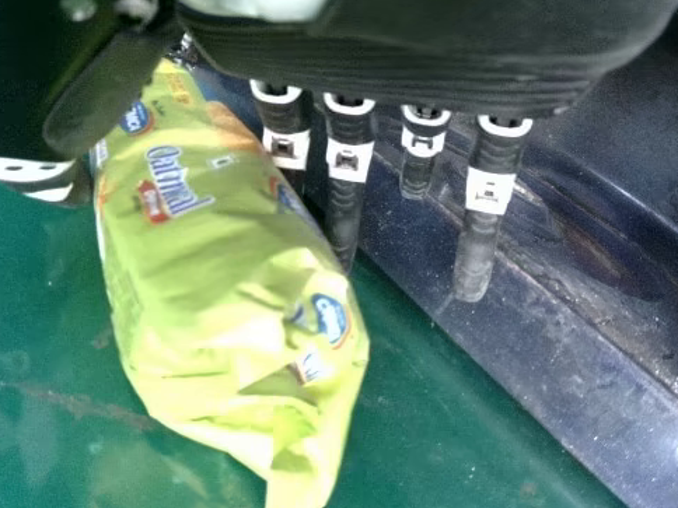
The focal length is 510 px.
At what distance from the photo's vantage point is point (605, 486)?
0.141m

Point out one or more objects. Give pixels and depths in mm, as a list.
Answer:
- packet (229,279): 90 mm

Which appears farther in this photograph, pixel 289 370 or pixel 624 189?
pixel 624 189

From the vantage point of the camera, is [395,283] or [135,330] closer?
[135,330]

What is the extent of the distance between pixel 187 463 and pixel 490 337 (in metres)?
0.111

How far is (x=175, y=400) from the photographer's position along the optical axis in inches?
3.74

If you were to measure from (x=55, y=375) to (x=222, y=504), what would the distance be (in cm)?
4.7

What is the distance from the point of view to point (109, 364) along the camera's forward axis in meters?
0.117

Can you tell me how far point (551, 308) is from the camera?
158mm

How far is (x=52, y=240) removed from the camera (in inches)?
5.43

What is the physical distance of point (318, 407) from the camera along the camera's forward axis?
3.74 inches

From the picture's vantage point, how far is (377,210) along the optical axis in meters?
0.210

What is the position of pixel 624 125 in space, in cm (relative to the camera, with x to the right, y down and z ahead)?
(25.9, -11.4, 41.0)

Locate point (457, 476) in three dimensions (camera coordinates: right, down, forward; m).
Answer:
(0.033, 0.066, 0.140)

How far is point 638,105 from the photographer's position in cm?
39.8

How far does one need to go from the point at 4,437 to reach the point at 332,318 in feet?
0.240

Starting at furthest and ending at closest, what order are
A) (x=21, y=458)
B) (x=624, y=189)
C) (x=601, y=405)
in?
(x=624, y=189) → (x=601, y=405) → (x=21, y=458)

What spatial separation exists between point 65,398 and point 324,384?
5.9 centimetres
